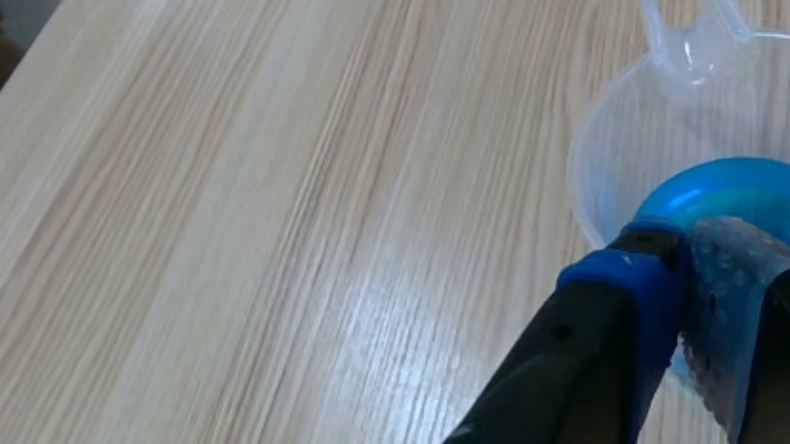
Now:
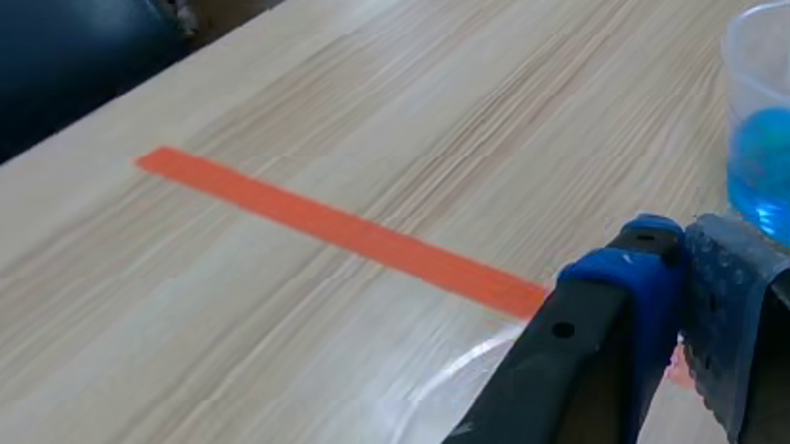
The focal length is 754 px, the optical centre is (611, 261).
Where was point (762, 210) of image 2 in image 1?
hidden
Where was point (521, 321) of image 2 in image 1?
out of view
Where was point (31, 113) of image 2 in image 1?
out of view
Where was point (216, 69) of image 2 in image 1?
out of view
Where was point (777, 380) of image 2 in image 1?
on the gripper
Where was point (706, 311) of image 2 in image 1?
on the gripper
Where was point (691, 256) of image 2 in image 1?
on the gripper
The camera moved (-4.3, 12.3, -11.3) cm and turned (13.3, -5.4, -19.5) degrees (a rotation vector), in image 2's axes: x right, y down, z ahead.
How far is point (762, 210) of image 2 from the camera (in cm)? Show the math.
Match in image 1: hidden, so can't triangulate
Depth ~ 33.2 cm
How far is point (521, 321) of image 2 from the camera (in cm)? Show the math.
Match in image 1: out of view, so can't triangulate
Depth ~ 32.1 cm
